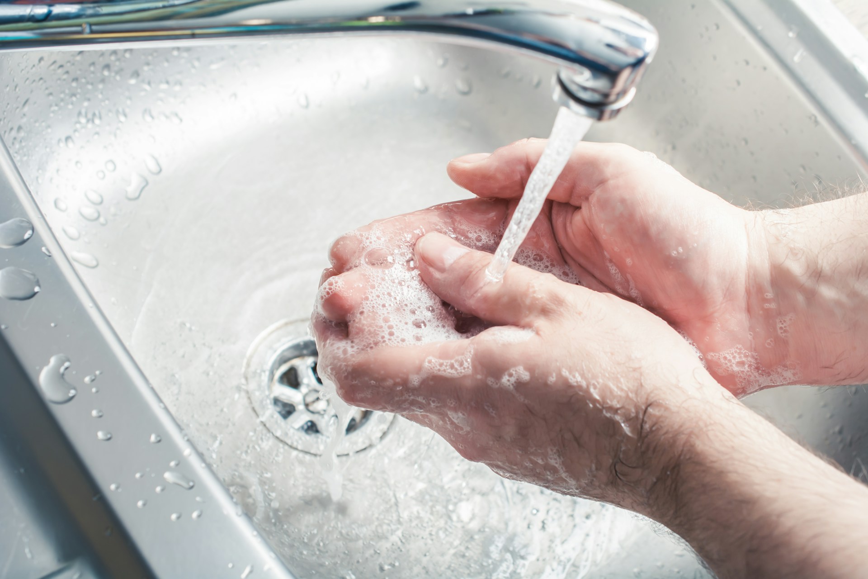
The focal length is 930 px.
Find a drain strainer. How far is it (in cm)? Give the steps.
Pixel: (300, 393)
Edges: (253, 343), (356, 450)
Size in the image = sqrt((356 - 253)^2 + (450 - 343)^2) = 149 px
Real size ≈ 7.2 cm
Depth = focal length * real size / size in the image = 930 * 7.2 / 149 = 44.9 cm
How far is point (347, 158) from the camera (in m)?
0.518
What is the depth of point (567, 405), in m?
0.334
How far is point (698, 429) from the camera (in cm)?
31.9
